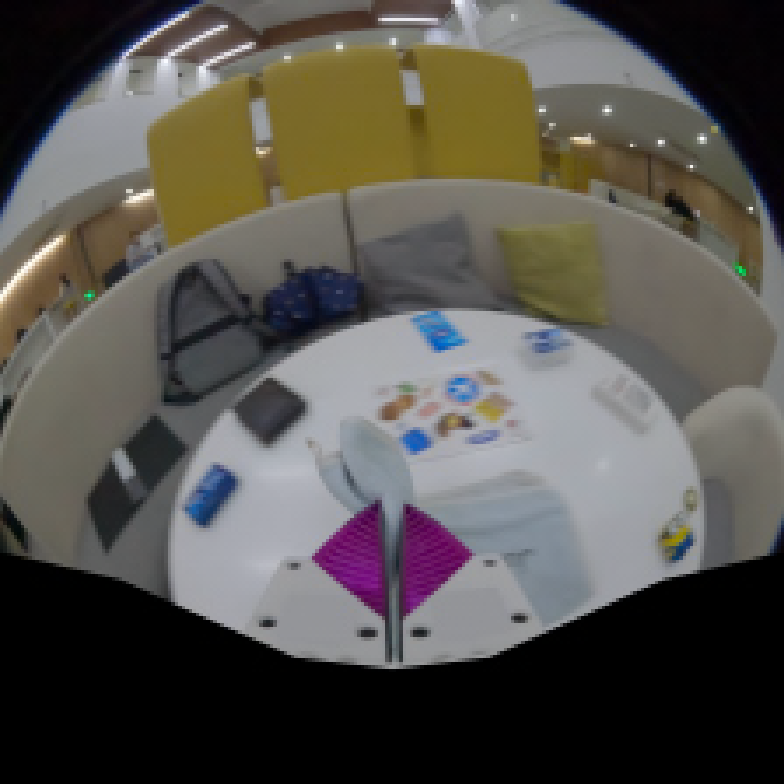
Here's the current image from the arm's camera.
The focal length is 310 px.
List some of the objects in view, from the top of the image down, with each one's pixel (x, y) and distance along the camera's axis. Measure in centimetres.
1. gray pillow: [421, 267]; 101.4 cm
2. yellow pillow: [558, 271]; 93.2 cm
3. dark blue bag: [313, 299]; 103.0 cm
4. gray backpack: [208, 334]; 91.2 cm
5. blue snack packet: [439, 334]; 57.8 cm
6. black wallet: [267, 411]; 45.2 cm
7. colorful sticker sheet: [463, 411]; 43.8 cm
8. blue snack packet: [208, 498]; 34.7 cm

